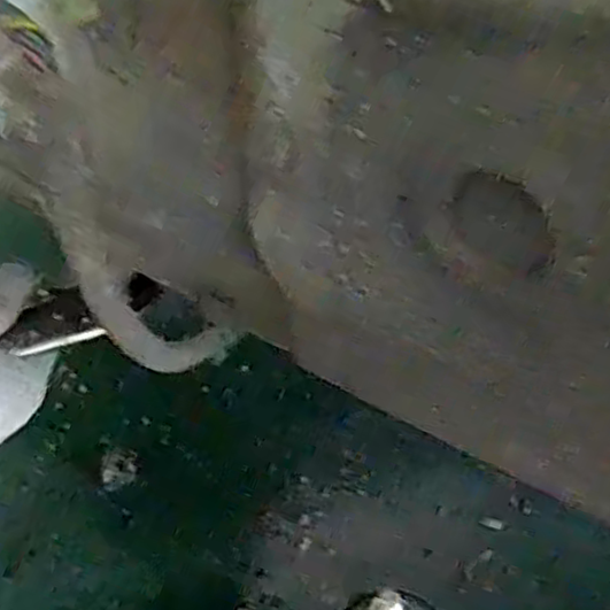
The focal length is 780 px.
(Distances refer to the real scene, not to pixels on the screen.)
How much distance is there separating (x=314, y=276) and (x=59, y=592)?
0.51 meters

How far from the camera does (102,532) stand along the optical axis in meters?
0.69

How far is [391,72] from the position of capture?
20.7 cm

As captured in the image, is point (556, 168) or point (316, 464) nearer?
point (556, 168)

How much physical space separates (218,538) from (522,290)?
530mm

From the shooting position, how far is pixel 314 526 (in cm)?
69.5

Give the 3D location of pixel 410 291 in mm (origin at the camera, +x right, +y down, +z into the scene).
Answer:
(33, -4, 241)

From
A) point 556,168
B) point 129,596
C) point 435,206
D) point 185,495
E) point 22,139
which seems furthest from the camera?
point 185,495

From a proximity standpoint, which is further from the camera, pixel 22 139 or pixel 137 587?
pixel 137 587

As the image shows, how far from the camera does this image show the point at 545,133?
7.63 inches

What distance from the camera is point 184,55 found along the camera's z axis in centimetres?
25.1

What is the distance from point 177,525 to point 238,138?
20.98 inches

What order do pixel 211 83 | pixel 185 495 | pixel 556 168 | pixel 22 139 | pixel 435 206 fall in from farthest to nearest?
pixel 185 495 > pixel 22 139 > pixel 211 83 > pixel 435 206 > pixel 556 168

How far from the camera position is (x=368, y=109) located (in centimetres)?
21.6

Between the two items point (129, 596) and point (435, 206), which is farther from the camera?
point (129, 596)

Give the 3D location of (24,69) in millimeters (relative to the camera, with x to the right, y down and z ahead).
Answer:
(-101, -84, 285)

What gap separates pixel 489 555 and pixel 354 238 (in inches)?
19.69

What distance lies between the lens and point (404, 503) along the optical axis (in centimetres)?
70.6

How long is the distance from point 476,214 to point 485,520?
526 millimetres

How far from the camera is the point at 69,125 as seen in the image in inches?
11.38

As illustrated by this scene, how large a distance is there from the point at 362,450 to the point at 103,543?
26.0 centimetres

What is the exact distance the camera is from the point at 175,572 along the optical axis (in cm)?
65.9

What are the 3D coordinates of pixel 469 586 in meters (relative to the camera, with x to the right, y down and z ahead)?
(0.138, 0.235, 0.636)
